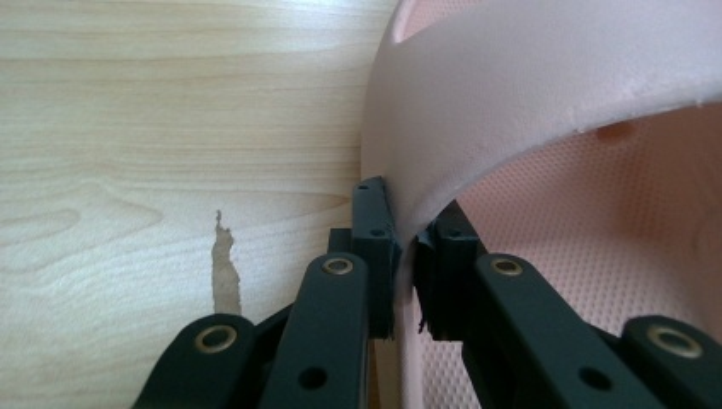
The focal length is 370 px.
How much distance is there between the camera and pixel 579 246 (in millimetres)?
178

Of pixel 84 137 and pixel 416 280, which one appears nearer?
pixel 416 280

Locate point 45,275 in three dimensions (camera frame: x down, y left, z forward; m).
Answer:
(0.022, 0.100, 0.116)

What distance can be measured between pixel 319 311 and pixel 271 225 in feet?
0.29

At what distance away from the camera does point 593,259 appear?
176 millimetres

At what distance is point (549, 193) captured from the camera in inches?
7.33

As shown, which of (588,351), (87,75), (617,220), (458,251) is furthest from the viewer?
(617,220)

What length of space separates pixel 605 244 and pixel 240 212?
0.556 ft

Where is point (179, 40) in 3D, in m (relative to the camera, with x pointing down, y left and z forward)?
(-0.071, 0.078, 0.157)

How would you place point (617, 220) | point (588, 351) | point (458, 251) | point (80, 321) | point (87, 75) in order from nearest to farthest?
point (588, 351)
point (458, 251)
point (80, 321)
point (87, 75)
point (617, 220)

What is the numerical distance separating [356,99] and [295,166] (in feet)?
0.16

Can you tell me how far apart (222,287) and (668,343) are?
12.4cm

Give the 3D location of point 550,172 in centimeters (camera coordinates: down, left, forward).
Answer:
(-1.6, -9.8, 19.0)

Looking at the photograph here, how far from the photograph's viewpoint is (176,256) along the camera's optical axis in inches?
5.14

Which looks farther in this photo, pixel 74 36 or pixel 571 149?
pixel 571 149

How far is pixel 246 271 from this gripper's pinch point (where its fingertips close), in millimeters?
63

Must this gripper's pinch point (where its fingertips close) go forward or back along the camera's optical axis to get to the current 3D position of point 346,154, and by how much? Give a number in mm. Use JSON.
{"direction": "forward", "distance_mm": 56}

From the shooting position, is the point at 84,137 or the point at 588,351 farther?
the point at 84,137

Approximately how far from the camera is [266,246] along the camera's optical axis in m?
0.14

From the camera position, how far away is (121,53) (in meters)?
0.15

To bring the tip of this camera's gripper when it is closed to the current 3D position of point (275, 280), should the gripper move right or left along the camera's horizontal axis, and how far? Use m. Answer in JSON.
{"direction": "left", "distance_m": 0.042}

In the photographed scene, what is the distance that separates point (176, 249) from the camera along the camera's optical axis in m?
0.13

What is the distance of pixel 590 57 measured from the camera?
2.79 inches

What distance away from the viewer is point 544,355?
2.06 inches

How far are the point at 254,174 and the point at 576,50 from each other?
0.384ft

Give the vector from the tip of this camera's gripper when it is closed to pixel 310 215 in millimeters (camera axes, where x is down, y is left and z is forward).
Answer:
(3, 31, 41)

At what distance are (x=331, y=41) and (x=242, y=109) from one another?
0.202 ft
